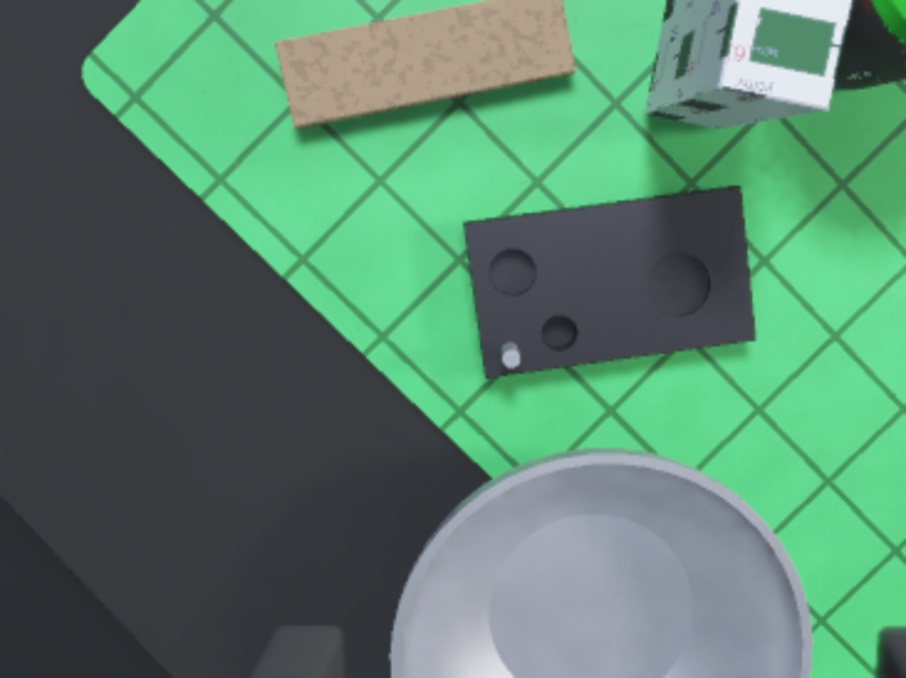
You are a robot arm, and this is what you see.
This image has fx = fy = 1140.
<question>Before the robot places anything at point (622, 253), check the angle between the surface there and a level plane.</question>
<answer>~0°</answer>
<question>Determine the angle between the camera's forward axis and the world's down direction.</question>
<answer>~8°</answer>
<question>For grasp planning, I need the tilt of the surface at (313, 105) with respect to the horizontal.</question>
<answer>~0°</answer>
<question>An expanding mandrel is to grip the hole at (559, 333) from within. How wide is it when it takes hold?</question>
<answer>~14mm</answer>
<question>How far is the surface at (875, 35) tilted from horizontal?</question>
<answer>~90°</answer>
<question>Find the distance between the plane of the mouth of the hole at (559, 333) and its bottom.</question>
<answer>~13mm</answer>
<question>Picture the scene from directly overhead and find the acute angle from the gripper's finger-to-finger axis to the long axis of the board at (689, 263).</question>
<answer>~7°</answer>
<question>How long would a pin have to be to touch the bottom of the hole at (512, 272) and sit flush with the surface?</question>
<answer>~8mm</answer>
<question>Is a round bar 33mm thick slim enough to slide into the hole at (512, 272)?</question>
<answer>No</answer>
